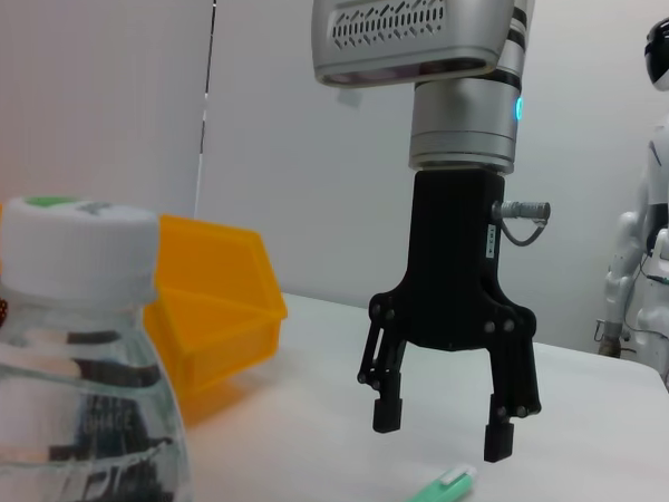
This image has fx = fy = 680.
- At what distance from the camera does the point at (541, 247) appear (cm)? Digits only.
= 247.4
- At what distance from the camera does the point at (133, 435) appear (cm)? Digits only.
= 15.8
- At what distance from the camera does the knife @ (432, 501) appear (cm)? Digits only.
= 38.1
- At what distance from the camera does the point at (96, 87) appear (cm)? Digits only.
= 70.4
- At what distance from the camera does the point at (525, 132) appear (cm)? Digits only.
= 243.9
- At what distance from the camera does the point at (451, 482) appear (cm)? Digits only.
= 39.9
